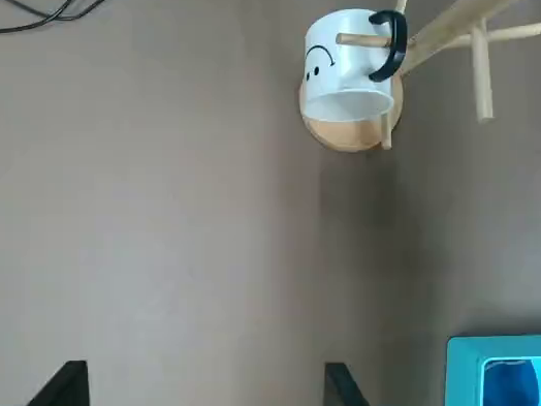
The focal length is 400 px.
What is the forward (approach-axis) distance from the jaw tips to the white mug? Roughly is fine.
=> 250 millimeters
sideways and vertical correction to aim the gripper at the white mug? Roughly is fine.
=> Right 115 millimeters, up 174 millimeters
